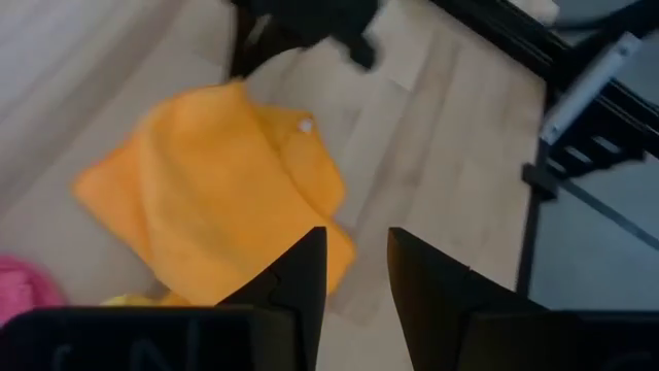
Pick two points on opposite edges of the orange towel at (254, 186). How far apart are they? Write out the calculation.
Actual span: about 19.5 cm
Edges: (158, 278), (315, 129)
Span in pixels = sqrt((315 - 158)^2 + (278 - 129)^2) = 216 px
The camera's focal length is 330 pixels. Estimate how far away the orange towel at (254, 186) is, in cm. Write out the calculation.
Depth = focal length * actual span / span in pixels = 330 * 19.5 / 216 = 29.8 cm
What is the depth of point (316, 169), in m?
0.331
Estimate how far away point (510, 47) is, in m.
0.490
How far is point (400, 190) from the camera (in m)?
0.361
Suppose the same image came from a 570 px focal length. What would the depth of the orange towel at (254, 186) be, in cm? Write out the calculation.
Depth = focal length * actual span / span in pixels = 570 * 19.5 / 216 = 51.5 cm
